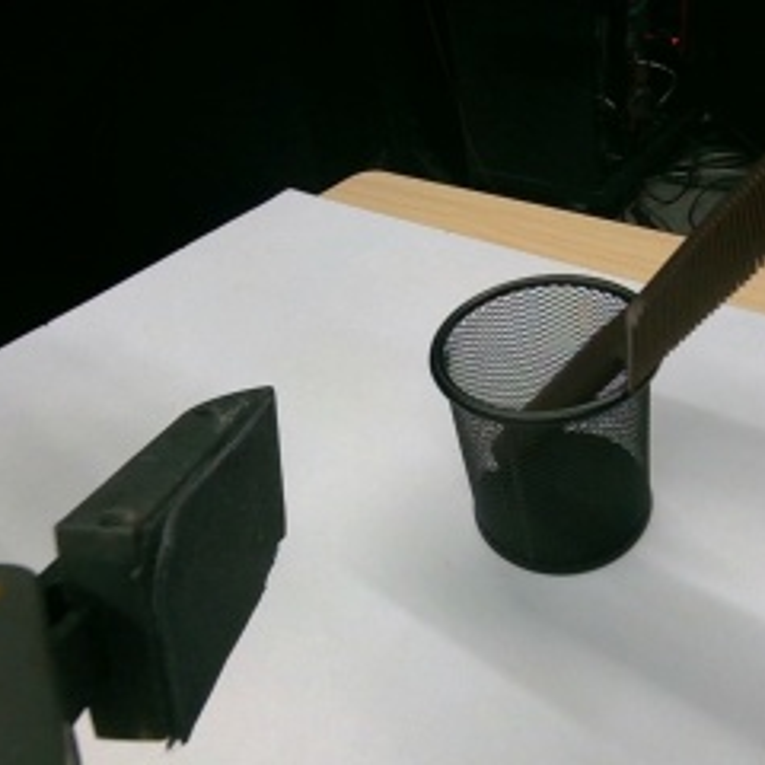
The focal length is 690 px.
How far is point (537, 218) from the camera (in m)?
0.580
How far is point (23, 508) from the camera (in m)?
0.377
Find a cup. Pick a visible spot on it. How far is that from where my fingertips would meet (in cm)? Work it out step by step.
Where the fingertips would meet: at (541, 434), depth ≈ 11.2 cm
Cup: at (556, 463), depth ≈ 25.7 cm
Forward = object depth − fingertip depth = 25.7 − 11.2 = 14.5 cm
Right of the fingertips ≈ 1.7 cm
Down from the fingertips ≈ 2.2 cm
Distance = √(forward² + right² + down²) = √(14.5² + 1.7² + 2.2²) = 14.8 cm
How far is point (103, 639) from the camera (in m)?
0.065
